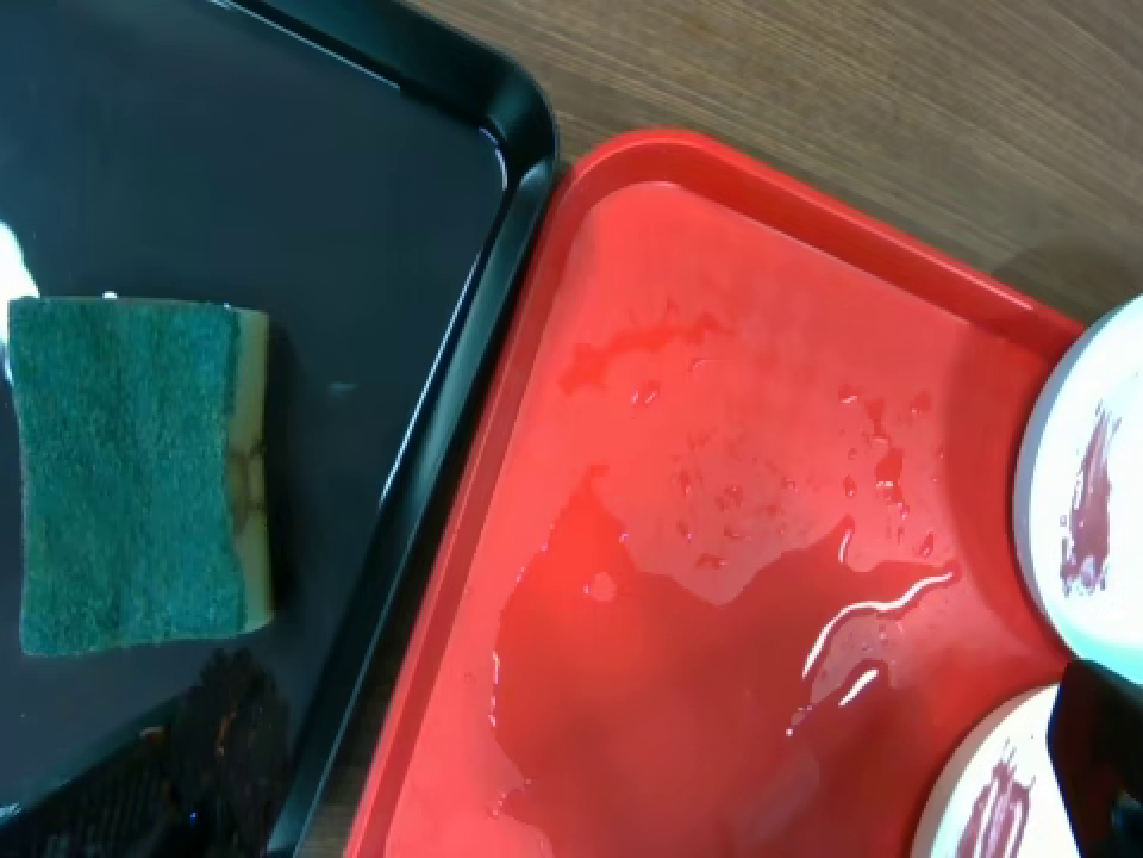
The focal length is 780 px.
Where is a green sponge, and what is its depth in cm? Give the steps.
Pixel: (139, 473)
Edge pixels: (137, 298), (143, 644)
Apparent size = sqrt((143 - 137)**2 + (644 - 298)**2) = 346 px
Actual size ~ 8.9 cm
Depth = focal length * actual size / apparent size = 780 * 8.9 / 346 = 20.1 cm
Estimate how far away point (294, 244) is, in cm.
23.3
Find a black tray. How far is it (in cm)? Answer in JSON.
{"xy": [263, 194], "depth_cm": 23.0}
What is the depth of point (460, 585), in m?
0.251
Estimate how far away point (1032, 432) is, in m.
0.322
